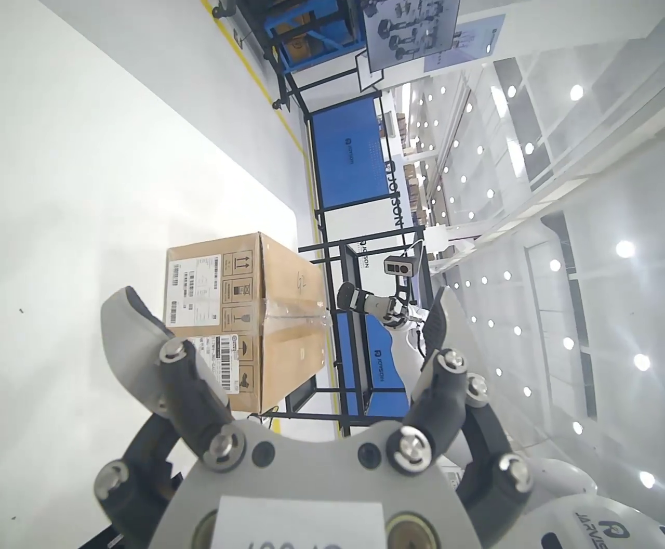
**What's the depth of the surface at (173, 133) in this frame? Roughly is fine. Say it as you would aloud.**
Forty-two centimetres

**Of the two, the surface at (583, 365) and the surface at (123, 113), which is closest to the camera?**
The surface at (123, 113)

**What's the range from the camera to the surface at (572, 421)? Roughly is fine. Say it as you would aloud.**
Three hundred seventy-nine centimetres

**I'd like to know the distance between the surface at (386, 153) and the surface at (583, 365). Roughly is fine. Say it as you would aloud.**
Four hundred fifty-four centimetres

**How far is the surface at (572, 421) away from the surface at (123, 113)? Roughly is fine. Say it as you would aloud.**
Six hundred thirty centimetres

